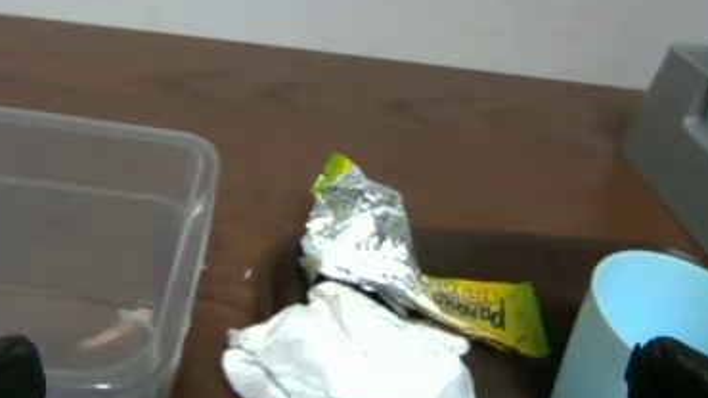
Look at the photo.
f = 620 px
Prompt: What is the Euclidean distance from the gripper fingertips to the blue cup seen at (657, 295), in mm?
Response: ~231 millimetres

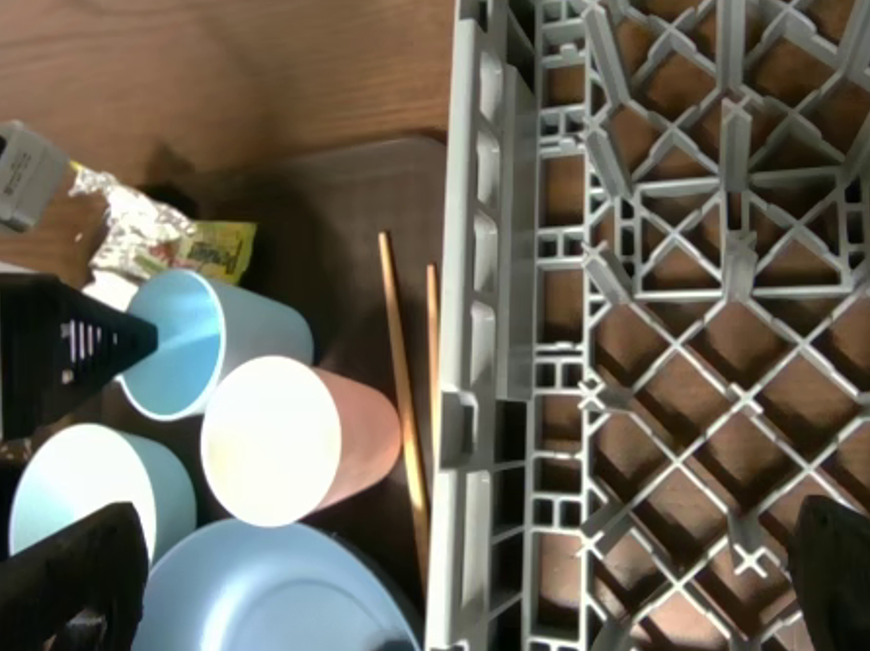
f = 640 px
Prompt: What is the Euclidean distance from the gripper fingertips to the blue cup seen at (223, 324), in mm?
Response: ~248 millimetres

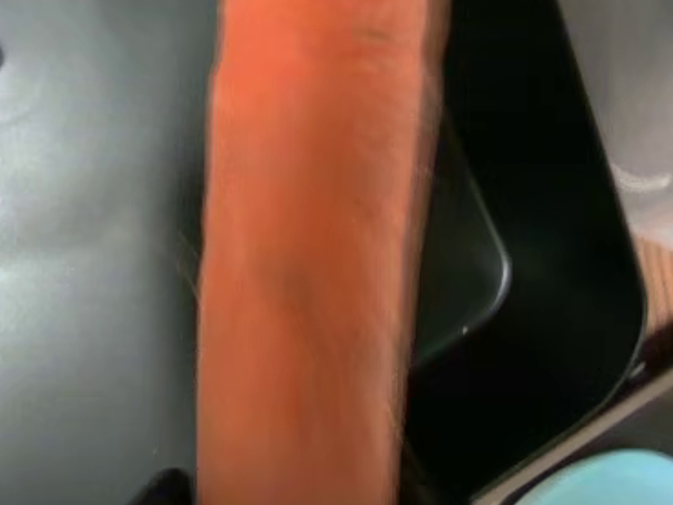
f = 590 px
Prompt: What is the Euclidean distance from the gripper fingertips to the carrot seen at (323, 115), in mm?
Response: ~60 millimetres

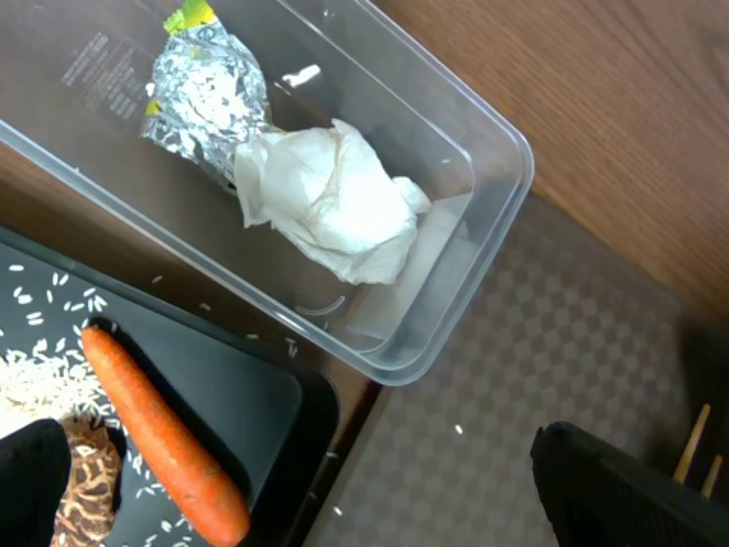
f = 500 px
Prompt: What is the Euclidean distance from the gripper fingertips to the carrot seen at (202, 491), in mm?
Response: ~183 millimetres

